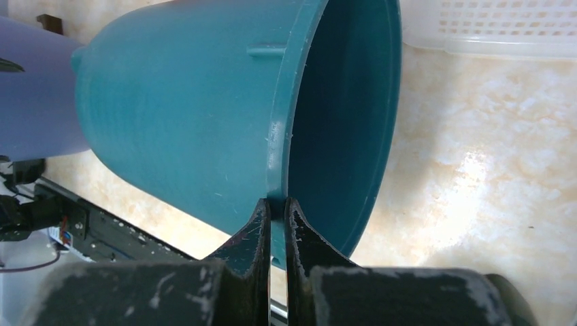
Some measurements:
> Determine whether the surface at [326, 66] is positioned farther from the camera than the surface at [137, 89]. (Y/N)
Y
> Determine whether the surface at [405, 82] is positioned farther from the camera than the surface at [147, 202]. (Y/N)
N
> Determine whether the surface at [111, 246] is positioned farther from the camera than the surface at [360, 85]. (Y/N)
Y
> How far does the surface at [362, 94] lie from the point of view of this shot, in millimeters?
267 mm
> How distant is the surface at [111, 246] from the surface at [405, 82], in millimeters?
614 mm
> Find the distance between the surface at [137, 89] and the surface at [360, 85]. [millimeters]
181 mm
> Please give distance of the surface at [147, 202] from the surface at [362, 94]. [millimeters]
443 mm
